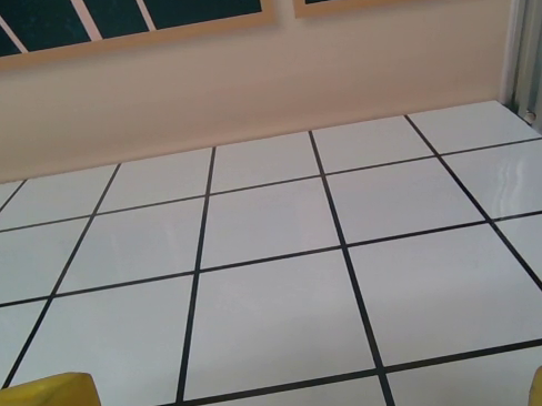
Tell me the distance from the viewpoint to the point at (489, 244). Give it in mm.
around 265 mm
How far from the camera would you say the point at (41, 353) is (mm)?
around 257 mm
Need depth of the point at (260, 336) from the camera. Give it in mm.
around 237 mm
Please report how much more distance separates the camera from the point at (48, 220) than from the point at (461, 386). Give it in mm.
around 204 mm
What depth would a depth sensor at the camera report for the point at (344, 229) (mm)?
around 306 mm
